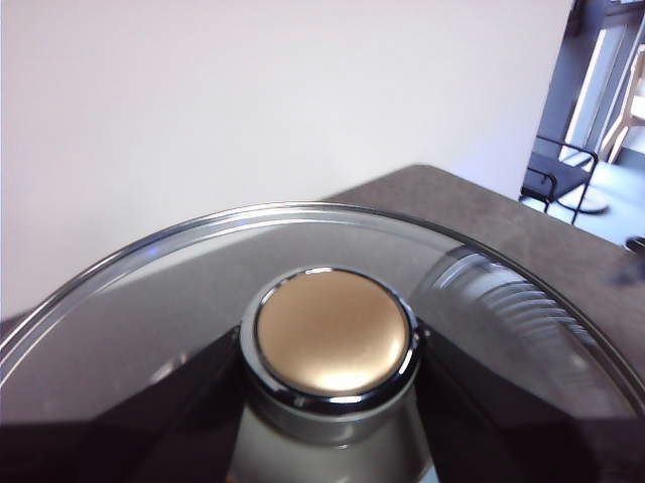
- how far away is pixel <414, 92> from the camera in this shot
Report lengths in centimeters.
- 108.0 cm
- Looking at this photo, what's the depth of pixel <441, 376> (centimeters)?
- 9.8 cm
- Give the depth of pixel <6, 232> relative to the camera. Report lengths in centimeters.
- 65.6 cm
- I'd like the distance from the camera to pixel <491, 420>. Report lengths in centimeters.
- 7.9 cm
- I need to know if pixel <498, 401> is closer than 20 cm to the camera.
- yep
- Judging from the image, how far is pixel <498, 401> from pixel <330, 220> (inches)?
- 5.1 in
